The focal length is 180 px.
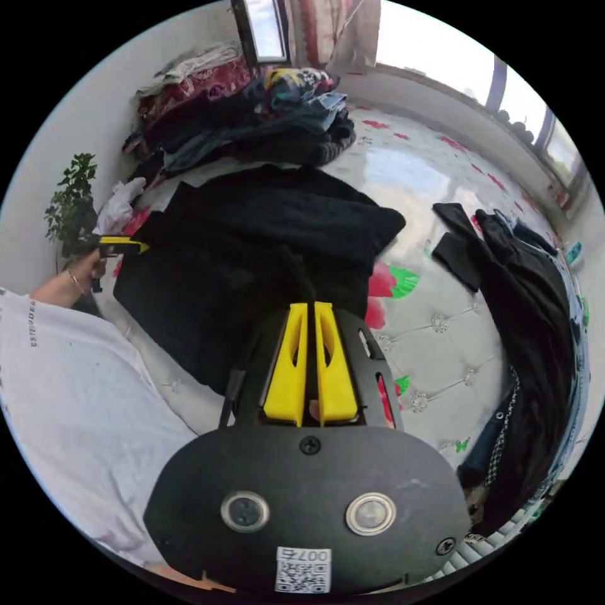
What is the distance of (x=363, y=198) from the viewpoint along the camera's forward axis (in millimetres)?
379

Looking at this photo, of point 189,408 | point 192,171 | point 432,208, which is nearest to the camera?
point 189,408

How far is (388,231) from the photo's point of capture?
32.4 centimetres

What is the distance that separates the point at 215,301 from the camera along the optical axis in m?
0.322

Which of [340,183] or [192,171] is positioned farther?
[192,171]

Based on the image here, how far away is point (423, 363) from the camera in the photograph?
10.70 inches

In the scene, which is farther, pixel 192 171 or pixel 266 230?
pixel 192 171

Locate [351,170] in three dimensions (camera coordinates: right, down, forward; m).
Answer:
(0.165, -0.442, 0.462)

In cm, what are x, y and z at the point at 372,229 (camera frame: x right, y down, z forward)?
(14.5, -15.7, 32.5)

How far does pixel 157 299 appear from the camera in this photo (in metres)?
0.336

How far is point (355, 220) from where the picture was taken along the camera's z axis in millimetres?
339

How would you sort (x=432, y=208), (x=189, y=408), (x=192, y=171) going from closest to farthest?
(x=189, y=408)
(x=432, y=208)
(x=192, y=171)

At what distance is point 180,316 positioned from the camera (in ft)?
1.048

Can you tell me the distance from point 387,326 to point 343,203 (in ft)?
0.945

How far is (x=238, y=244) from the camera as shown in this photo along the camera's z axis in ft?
1.186

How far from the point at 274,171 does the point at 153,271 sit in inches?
17.94

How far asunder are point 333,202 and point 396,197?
0.701 ft

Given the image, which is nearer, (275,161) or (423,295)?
(423,295)

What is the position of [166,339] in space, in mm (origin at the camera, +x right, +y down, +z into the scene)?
(-281, 67, 305)

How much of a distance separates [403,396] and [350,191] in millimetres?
478

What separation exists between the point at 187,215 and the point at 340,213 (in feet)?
1.412

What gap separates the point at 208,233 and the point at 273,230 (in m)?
0.168

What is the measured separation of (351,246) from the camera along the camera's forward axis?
0.319 metres
